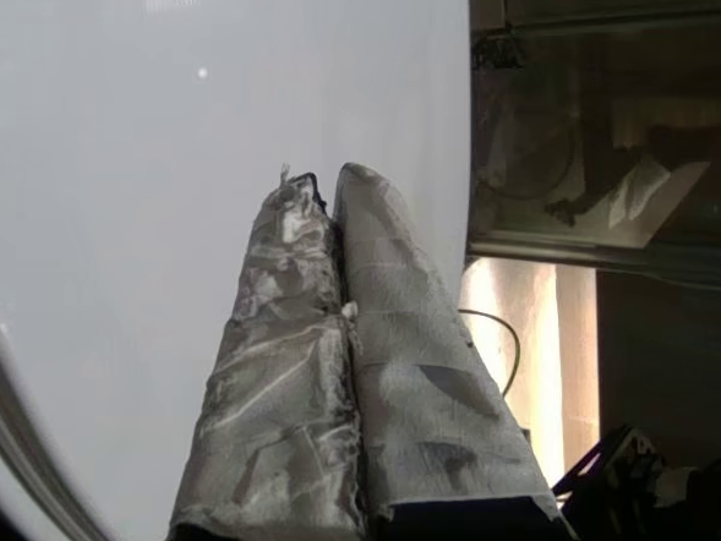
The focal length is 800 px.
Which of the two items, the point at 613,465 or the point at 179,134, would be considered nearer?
the point at 179,134

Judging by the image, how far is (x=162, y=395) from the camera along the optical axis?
33.9cm

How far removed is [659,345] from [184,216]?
4.184ft

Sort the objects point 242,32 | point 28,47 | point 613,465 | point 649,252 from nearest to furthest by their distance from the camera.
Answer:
point 28,47, point 242,32, point 613,465, point 649,252

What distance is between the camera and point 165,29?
31.9cm

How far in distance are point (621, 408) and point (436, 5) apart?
3.965 ft

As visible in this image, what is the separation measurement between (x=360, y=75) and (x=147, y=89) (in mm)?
150

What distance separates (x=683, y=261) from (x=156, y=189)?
1174mm

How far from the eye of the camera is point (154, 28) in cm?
31.5

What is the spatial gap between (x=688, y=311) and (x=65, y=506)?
4.196 ft

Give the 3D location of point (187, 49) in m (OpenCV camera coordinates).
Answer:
(-0.073, -0.094, 0.330)

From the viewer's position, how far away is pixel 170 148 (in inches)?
12.96

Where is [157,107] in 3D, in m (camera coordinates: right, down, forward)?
(-0.084, -0.068, 0.321)

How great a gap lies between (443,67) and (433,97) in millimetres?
20

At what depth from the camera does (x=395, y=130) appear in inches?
18.44

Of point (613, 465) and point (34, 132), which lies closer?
point (34, 132)

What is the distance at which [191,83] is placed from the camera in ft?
1.099

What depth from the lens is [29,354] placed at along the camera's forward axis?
0.277m

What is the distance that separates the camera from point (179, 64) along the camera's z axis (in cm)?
32.7

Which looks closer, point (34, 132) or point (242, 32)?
point (34, 132)

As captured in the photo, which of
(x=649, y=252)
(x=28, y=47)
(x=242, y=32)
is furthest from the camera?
(x=649, y=252)

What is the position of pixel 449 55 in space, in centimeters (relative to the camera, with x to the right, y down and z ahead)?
(5.4, -13.4, 50.3)

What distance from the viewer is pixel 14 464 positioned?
310mm
